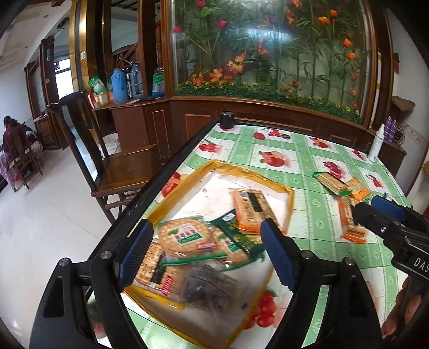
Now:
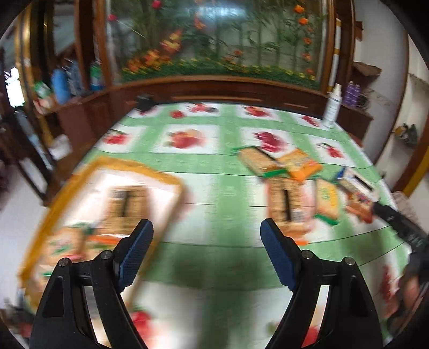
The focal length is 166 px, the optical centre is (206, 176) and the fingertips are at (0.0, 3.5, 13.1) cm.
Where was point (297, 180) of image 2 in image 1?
[357, 199]
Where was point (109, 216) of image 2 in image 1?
[247, 210]
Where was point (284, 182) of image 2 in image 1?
[350, 200]
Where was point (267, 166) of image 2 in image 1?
[340, 187]
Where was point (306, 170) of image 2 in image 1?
[362, 194]
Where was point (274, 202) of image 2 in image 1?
[347, 212]
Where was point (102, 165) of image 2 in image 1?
[212, 168]
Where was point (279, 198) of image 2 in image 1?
[349, 210]
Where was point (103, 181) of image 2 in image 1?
[210, 182]
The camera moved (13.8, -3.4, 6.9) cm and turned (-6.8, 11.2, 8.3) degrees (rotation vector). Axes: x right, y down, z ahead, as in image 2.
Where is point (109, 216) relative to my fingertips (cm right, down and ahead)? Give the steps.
Match in image 1: (247, 210)
Lens distortion: too large to triangulate
Estimated depth ≈ 17.6 cm
Right of the camera ≈ -11.9 cm
Down from the camera ≈ 5.0 cm
From the fingertips = (right, down, depth) − fingertips = (-11.9, 5.0, 17.6) − (0.0, 3.5, 13.1) = (-11.9, 1.5, 4.5) cm
Between the fingers? no
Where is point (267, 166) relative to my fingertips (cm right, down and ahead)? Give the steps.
Match in image 1: (340, 187)
Lens distortion: too large to triangulate
Estimated depth ≈ 25.8 cm
Right of the camera ≈ 10.0 cm
Down from the camera ≈ -1.6 cm
From the fingertips = (right, down, depth) − fingertips = (10.0, -1.6, 25.8) − (0.0, 3.5, 13.1) = (10.0, -5.1, 12.7) cm
Between the fingers? no
